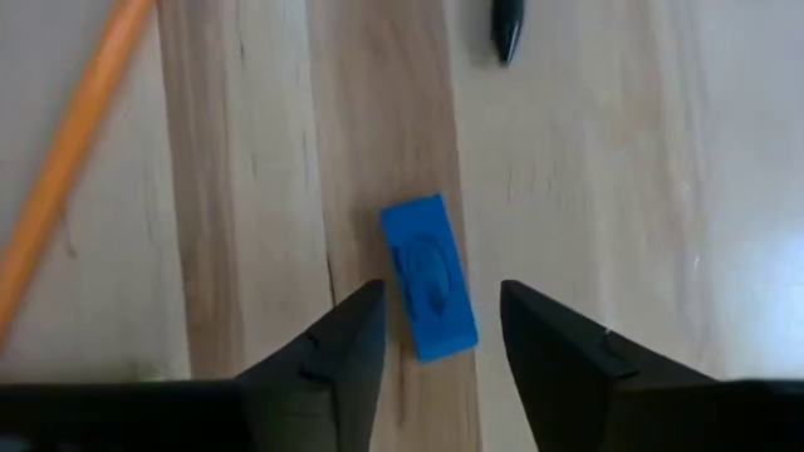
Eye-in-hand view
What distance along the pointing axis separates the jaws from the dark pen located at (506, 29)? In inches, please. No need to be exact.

Roughly 2 inches.

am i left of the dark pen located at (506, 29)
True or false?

True

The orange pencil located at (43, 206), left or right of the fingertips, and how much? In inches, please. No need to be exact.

Probably 5 inches to the left.

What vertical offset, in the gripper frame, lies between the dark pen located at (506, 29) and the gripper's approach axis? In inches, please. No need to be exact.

Move 3 inches up.

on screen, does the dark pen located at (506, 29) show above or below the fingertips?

The dark pen located at (506, 29) appears above the fingertips in the picture.

